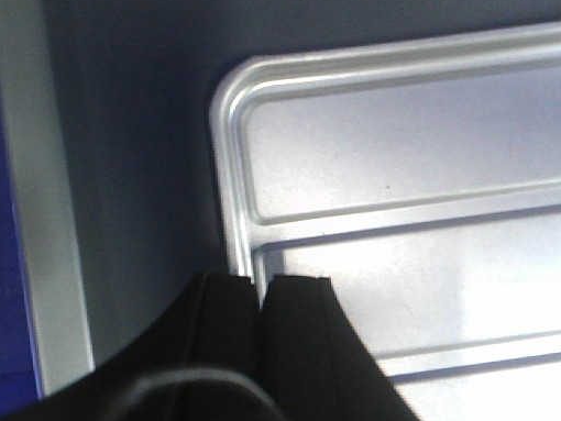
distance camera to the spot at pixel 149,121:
6.4 in
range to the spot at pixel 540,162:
6.7 in
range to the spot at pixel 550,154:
6.7 in
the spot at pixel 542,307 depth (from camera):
6.8 in
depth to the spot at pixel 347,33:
6.4 in
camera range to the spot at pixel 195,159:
6.5 in
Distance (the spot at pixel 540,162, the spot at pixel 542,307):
1.8 in
